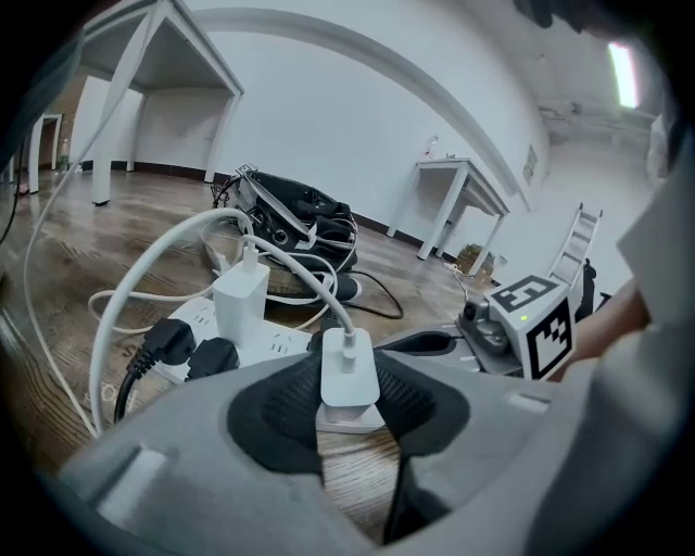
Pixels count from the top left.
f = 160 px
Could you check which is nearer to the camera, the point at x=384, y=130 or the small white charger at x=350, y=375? the small white charger at x=350, y=375
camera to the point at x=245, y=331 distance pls 120 mm
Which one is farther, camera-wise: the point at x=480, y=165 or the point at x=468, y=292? the point at x=480, y=165
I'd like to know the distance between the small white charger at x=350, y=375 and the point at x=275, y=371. 43 mm
